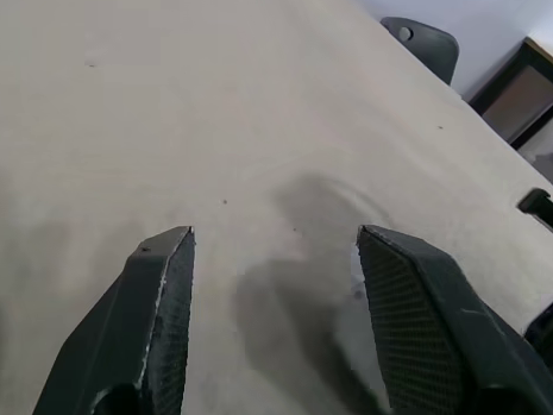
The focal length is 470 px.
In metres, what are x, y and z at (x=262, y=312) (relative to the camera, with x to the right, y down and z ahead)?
(-0.007, 0.048, 0.215)

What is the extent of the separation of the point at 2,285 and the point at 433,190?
335 mm

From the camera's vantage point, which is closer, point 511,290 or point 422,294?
point 422,294

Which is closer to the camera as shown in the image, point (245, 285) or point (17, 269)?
point (17, 269)

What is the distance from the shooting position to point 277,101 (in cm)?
36.2

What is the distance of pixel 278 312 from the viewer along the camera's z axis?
221mm

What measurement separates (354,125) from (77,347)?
0.366 meters

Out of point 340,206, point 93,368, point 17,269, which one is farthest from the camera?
point 340,206

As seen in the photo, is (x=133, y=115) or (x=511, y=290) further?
(x=511, y=290)

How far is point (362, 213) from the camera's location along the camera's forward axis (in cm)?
31.7

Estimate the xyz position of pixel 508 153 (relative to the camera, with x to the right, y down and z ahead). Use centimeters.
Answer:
(28.5, -6.6, 60.1)

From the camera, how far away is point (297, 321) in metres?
0.223

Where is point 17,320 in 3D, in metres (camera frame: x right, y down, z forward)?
(-0.088, 0.039, 0.152)

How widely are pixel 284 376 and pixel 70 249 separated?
0.103m

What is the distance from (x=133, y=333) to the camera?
0.066m

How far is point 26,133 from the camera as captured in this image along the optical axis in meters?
0.208

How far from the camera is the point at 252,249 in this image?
23.9cm

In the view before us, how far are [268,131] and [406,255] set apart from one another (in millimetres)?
250

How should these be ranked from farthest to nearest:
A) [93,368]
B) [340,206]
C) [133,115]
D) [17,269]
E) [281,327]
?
1. [340,206]
2. [133,115]
3. [281,327]
4. [17,269]
5. [93,368]

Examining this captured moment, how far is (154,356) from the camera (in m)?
0.066

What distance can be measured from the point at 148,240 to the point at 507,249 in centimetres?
37.4

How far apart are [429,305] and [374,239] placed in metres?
0.029

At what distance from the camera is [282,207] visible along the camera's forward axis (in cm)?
27.5
